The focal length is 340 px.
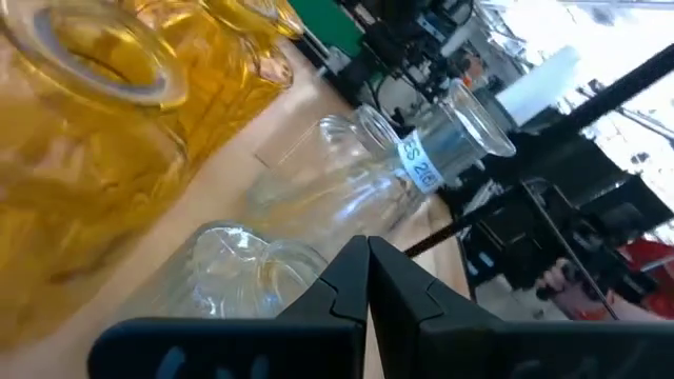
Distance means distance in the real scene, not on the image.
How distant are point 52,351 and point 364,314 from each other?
0.441 feet

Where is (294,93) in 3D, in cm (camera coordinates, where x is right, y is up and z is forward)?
(-6.6, 14.6, 50.2)

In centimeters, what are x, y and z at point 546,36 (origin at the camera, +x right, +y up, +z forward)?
(217.2, 164.1, 354.3)

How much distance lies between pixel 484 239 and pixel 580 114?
0.34 m

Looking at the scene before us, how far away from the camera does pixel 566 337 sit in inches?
1.39

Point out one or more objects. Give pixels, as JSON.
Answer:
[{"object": "clear vase", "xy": [243, 273]}]

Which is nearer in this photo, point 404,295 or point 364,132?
point 404,295

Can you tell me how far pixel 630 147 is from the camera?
3823 millimetres

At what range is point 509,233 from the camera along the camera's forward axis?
867mm

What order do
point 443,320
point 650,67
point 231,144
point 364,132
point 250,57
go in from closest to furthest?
point 443,320
point 250,57
point 364,132
point 231,144
point 650,67

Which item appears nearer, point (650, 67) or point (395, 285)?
point (395, 285)

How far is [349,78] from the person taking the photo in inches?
27.04

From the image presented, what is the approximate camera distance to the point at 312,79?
599 mm

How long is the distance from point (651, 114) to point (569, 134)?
435.4 centimetres

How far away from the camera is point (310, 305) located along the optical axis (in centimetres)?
6.2

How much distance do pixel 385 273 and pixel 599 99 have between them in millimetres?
775

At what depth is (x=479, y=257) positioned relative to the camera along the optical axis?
0.84m

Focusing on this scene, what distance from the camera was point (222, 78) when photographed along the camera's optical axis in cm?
13.9
